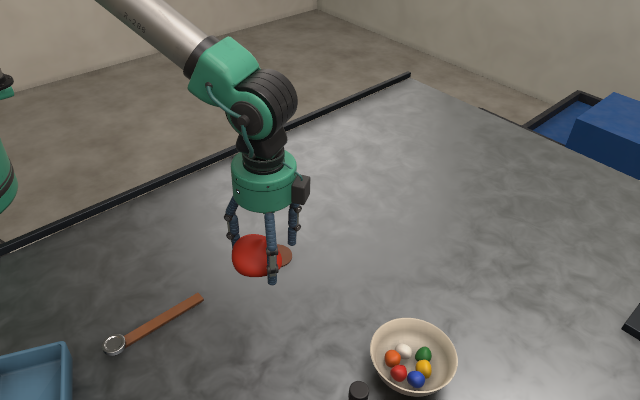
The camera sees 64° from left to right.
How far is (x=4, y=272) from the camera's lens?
105.3 cm

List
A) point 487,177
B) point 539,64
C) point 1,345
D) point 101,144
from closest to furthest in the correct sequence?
point 1,345 → point 487,177 → point 101,144 → point 539,64

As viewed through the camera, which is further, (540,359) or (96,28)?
(96,28)

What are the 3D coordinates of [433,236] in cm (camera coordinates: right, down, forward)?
(26.3, 8.4, 119.1)

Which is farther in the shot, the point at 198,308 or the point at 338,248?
the point at 338,248

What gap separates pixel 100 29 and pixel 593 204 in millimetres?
3363

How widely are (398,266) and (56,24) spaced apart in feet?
10.45

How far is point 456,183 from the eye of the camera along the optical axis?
1.35 meters

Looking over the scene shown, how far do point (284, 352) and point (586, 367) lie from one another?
0.55 metres

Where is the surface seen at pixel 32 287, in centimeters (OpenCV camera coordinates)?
(-57.3, 17.4, 102.6)

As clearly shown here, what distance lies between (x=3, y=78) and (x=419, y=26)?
3.37m

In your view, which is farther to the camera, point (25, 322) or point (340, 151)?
point (340, 151)

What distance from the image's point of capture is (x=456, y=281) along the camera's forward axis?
3.559 feet

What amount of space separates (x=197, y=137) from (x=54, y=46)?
1.27 meters

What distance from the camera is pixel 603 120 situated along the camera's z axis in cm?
226.9

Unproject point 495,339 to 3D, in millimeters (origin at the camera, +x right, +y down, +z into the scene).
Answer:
(332, 264, 974)

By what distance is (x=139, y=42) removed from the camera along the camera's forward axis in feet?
12.44

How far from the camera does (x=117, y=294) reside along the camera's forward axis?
3.349 feet

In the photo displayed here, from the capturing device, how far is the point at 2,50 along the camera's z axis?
3197mm

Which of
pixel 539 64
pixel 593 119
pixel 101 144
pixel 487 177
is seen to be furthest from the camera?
pixel 539 64

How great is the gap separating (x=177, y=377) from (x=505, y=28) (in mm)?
3422

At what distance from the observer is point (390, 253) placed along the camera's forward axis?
1.14 m

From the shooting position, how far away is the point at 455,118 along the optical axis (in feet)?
5.33
